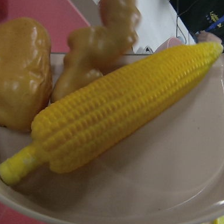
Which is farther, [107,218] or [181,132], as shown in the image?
[181,132]

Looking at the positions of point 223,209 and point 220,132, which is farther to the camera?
point 220,132

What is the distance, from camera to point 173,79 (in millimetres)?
193

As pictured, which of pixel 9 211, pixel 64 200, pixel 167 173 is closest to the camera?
pixel 64 200

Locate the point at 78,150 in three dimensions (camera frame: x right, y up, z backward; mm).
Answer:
(-19, -22, -158)

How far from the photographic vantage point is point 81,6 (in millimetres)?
554

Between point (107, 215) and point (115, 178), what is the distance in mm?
26

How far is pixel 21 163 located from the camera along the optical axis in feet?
0.52

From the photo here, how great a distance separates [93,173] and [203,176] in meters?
0.08

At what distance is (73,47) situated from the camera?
0.19m

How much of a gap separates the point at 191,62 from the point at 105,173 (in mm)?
105

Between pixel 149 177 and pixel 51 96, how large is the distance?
0.09 m

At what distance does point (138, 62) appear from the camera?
0.616 ft

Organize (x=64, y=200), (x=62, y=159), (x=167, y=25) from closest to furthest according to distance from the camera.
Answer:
(x=62, y=159) → (x=64, y=200) → (x=167, y=25)

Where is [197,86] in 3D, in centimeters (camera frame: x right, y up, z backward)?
(7.1, 2.1, -22.8)

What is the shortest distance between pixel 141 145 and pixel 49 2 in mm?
253

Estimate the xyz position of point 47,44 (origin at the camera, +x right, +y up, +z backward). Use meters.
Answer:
(-0.045, 0.047, -0.188)

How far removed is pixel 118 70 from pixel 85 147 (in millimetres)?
56

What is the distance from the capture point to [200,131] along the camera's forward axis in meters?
0.22

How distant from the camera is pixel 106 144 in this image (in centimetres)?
16.9

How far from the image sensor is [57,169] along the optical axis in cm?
16.1

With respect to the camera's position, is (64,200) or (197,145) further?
(197,145)

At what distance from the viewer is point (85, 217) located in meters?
0.17
